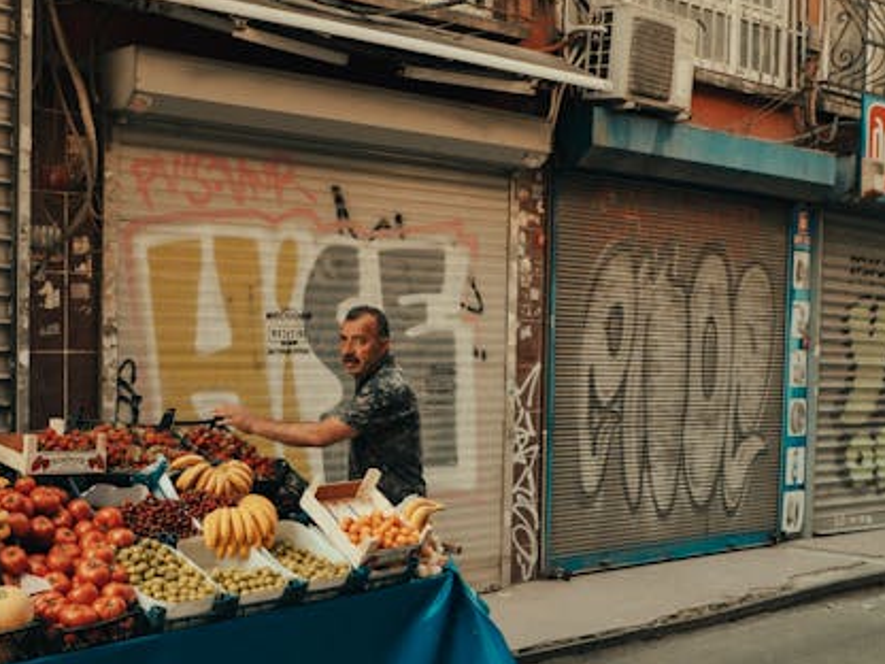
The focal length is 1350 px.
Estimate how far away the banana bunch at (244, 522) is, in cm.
552.0
